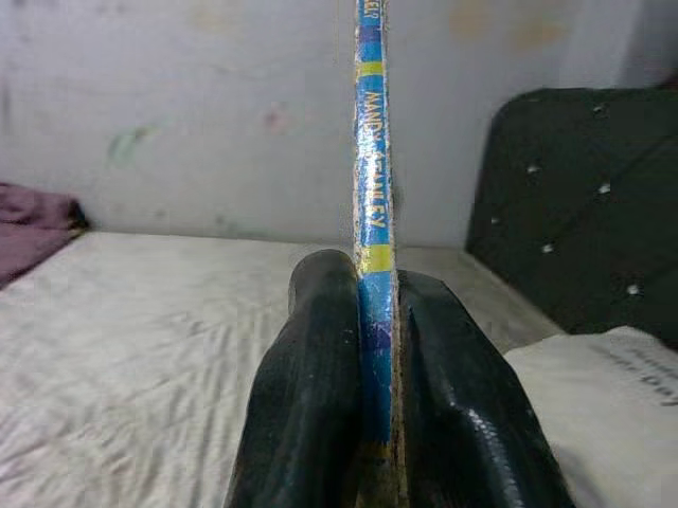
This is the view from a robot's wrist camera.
- Looking from the camera, how much further away is the surface at (610, 362) than the surface at (372, 34)? (in millimetres)
= 517
- Estimate the distance between the camera and the surface at (625, 184). (in millimetres)
= 871
- Estimate the distance between the camera and the surface at (306, 289). (in millimetres)
= 78
- Give the depth of the surface at (362, 141) relative to the camera. (in millimetres)
= 105
- Taking depth into account, what's the distance between the surface at (362, 141) and the surface at (372, 34)? (in millimetres)
= 37
- Please identify which of the surface at (618, 368) and the surface at (167, 320) is nearest the camera.
= surface at (618, 368)
